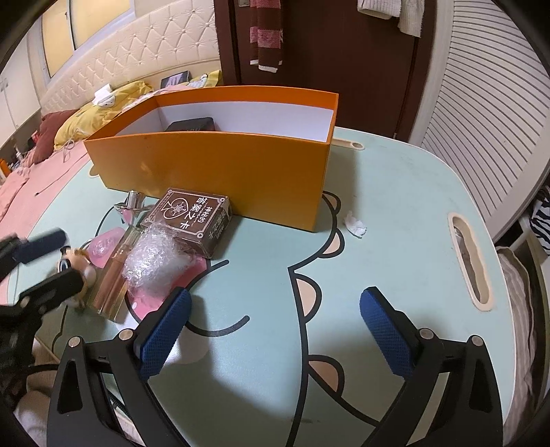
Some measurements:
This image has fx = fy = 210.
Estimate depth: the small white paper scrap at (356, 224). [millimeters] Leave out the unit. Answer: 149
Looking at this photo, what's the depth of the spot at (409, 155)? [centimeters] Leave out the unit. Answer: 22.2
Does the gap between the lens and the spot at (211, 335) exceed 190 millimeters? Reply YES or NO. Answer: NO
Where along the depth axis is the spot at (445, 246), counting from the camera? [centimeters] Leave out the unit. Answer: 13.5
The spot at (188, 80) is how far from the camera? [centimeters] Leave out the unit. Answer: 67.9
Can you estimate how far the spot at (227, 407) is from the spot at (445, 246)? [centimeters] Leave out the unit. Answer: 19.4
